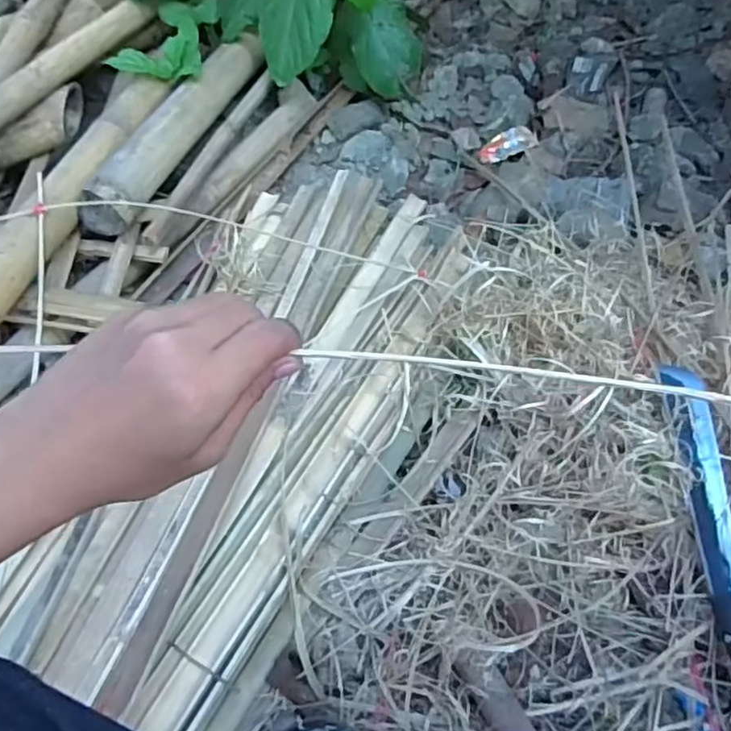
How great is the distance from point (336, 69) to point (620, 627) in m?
1.11

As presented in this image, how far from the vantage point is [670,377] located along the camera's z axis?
769 millimetres

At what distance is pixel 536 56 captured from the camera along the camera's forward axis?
1323 mm

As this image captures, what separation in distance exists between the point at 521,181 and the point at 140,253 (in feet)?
2.11

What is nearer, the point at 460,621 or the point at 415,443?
the point at 460,621

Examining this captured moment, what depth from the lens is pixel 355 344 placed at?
856 mm

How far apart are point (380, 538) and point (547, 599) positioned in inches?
7.69

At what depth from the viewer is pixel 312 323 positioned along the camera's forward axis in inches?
34.27

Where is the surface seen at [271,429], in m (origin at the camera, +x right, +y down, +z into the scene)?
(-0.114, 0.077, 0.778)

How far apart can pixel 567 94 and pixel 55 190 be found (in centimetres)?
94.6

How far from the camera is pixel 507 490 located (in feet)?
2.45

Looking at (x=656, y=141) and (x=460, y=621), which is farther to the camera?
(x=656, y=141)

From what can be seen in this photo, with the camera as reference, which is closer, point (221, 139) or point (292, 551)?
point (292, 551)

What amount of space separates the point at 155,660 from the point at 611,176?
1.02 m

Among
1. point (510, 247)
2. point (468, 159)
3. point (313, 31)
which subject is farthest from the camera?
point (468, 159)

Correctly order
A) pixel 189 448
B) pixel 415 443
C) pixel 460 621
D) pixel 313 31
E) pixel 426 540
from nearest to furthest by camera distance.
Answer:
1. pixel 189 448
2. pixel 460 621
3. pixel 426 540
4. pixel 415 443
5. pixel 313 31

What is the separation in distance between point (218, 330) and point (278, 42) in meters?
0.98

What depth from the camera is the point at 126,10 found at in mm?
1140

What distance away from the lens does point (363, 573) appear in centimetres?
71.9

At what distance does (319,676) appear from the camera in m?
0.65

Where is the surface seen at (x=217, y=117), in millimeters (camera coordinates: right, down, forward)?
(-260, -435, 1142)

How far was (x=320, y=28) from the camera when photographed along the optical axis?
42.03 inches

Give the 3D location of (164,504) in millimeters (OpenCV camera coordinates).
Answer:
(-224, 156, 719)
